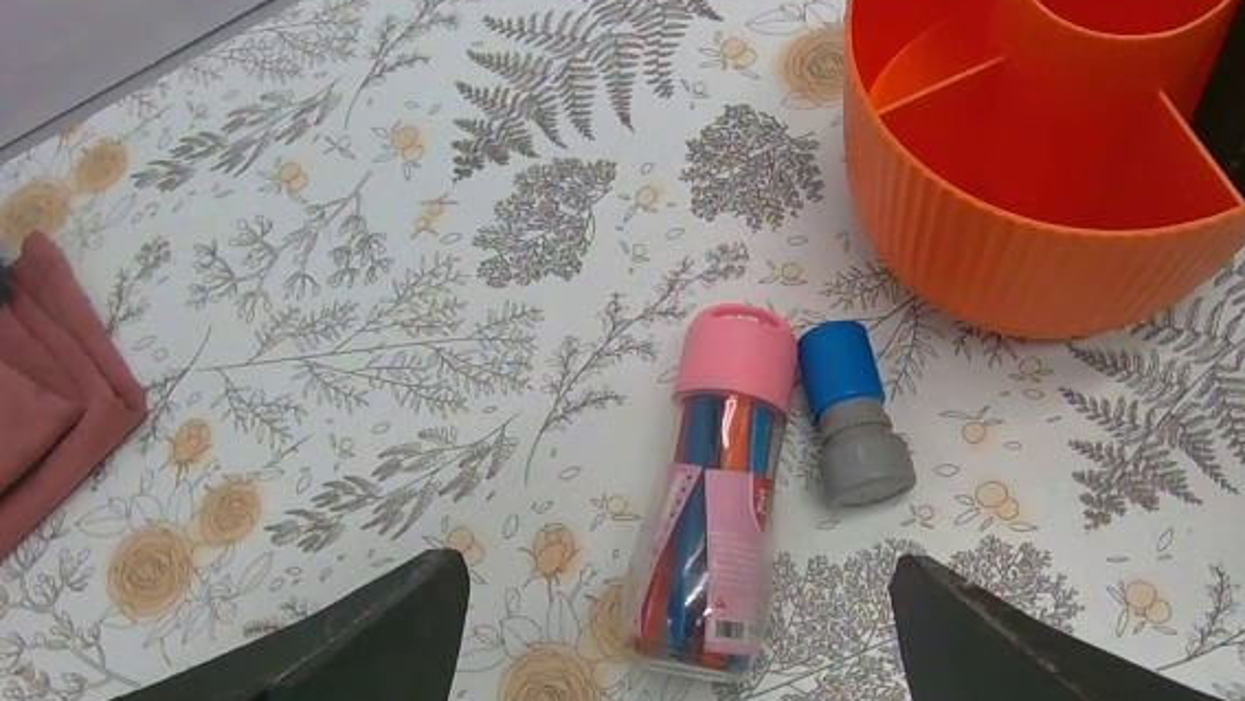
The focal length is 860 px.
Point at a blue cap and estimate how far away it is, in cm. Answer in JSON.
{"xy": [837, 352], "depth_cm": 30.9}
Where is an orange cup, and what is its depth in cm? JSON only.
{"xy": [1037, 187], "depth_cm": 28.7}
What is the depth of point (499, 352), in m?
0.36
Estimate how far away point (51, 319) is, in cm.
38.4
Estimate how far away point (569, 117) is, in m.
0.39
